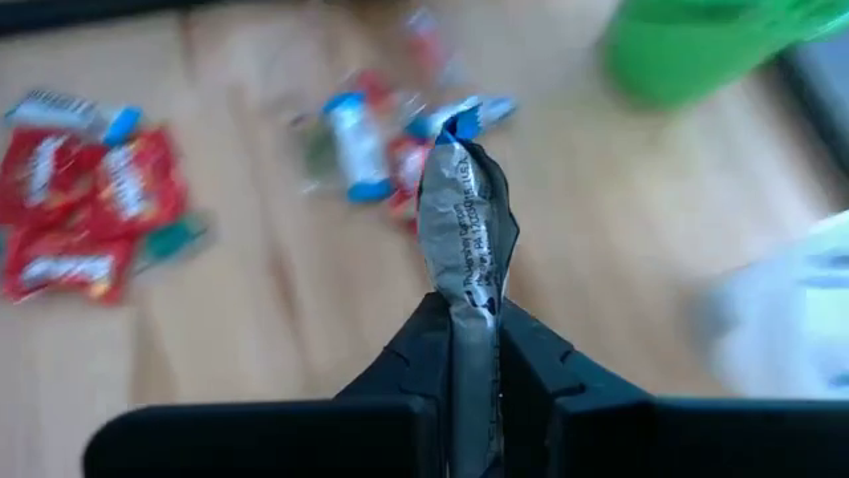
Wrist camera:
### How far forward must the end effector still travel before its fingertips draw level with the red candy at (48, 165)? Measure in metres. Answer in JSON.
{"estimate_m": 0.212}

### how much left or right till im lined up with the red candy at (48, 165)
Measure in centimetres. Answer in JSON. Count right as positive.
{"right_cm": -29.0}

